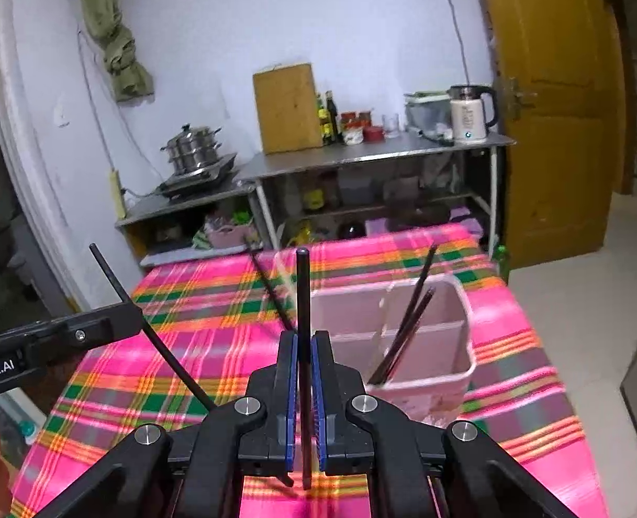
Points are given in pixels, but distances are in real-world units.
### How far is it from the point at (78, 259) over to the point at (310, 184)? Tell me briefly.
Approximately 1.17 m.

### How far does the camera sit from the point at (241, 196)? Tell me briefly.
1.35 m or so.

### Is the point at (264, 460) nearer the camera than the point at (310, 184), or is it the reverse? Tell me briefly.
The point at (264, 460), by the look of it.

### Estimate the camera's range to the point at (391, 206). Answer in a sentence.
I'd estimate 1.56 m.

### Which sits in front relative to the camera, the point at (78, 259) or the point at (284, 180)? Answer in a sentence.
The point at (78, 259) is in front.

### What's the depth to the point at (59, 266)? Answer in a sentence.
I'd say 1.10 m.

